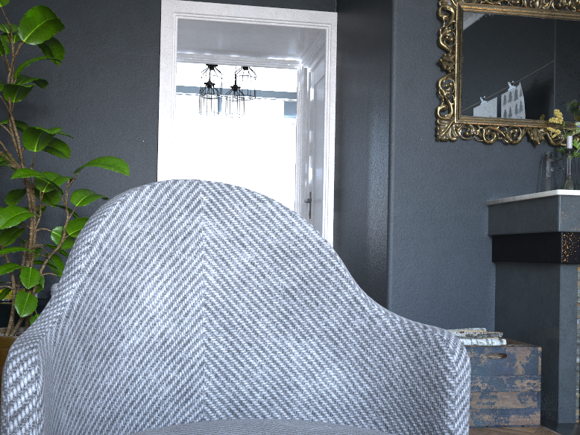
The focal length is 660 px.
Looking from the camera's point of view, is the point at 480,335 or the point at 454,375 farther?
the point at 480,335

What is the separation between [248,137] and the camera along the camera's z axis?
29.2 ft

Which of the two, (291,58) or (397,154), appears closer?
(397,154)

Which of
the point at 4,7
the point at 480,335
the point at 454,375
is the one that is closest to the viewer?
the point at 454,375

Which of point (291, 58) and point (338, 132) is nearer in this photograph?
point (338, 132)

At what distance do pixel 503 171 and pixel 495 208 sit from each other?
0.22 metres

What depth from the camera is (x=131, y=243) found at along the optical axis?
3.38 ft

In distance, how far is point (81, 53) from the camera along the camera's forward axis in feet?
13.5

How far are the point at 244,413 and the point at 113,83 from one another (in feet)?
11.2

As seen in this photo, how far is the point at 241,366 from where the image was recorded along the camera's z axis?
111 cm

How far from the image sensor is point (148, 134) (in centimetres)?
417

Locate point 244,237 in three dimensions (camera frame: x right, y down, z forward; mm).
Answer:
(-79, 34, 1147)

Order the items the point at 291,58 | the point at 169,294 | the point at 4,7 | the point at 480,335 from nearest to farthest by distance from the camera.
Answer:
1. the point at 169,294
2. the point at 480,335
3. the point at 4,7
4. the point at 291,58

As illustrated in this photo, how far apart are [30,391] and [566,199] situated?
8.20ft

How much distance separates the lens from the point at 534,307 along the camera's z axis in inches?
117

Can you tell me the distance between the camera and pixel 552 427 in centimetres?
267

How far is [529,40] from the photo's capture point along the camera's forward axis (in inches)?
134

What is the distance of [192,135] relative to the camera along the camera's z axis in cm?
872

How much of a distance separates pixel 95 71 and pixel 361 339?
3.51 metres

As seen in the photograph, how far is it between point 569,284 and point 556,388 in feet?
1.44

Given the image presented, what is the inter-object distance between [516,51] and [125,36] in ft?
7.64

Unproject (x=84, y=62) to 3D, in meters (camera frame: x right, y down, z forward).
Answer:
(-1.28, -0.96, 4.12)

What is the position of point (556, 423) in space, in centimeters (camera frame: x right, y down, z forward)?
(110, 86, 274)
